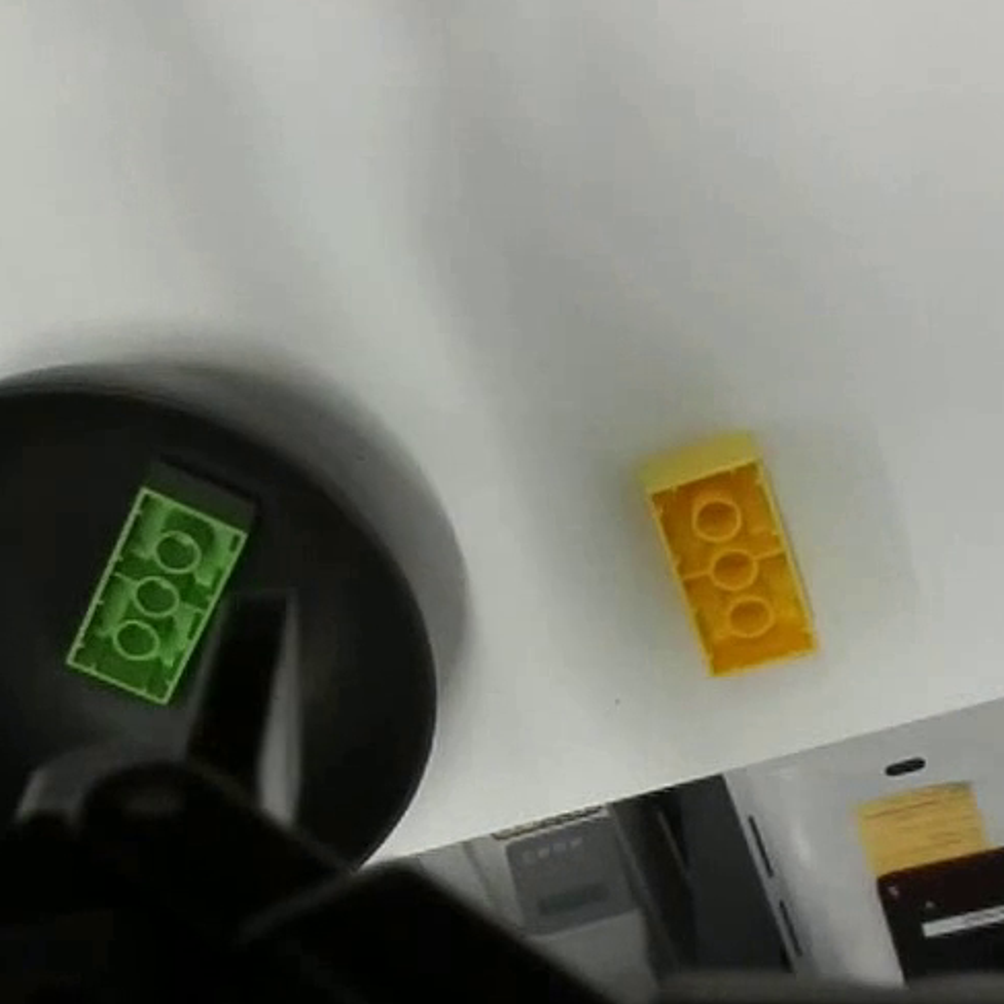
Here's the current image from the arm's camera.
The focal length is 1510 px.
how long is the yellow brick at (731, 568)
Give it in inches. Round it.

3 in.

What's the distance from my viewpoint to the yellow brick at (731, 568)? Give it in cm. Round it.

42 cm.

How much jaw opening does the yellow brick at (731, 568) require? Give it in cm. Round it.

3 cm.

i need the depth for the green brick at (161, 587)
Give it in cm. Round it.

43 cm.

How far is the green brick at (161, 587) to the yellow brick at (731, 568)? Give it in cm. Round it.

16 cm.

